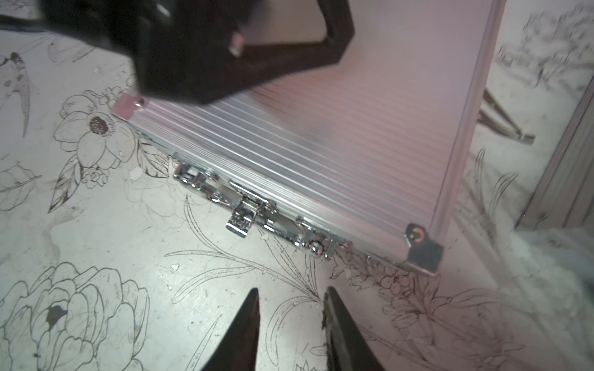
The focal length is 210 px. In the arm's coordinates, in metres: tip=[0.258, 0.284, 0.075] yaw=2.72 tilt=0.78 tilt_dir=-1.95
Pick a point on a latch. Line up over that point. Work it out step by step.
Latch: at (254, 209)
Where the gripper would land: (297, 282)
Gap right in the image ≈ -0.026 m
Gap up in the image ≈ 0.044 m
Image right, in the arm's axes = (cos(yaw), sin(yaw)) = (cos(2.72), sin(2.72)) = (-0.912, 0.409)
Image up, in the arm's axes = (-sin(yaw), cos(yaw)) = (-0.409, -0.912)
Move = gap right × image right + gap up × image up = -0.026 × (-0.912, 0.409) + 0.044 × (-0.409, -0.912) = (0.006, -0.051) m
Target = tip + move = (0.258, 0.284) + (0.006, -0.051) = (0.264, 0.233) m
Distance to move = √(0.006² + (-0.051)²) = 0.051 m
Lined up already (within 0.02 m)? 0.051 ≥ 0.02, so no
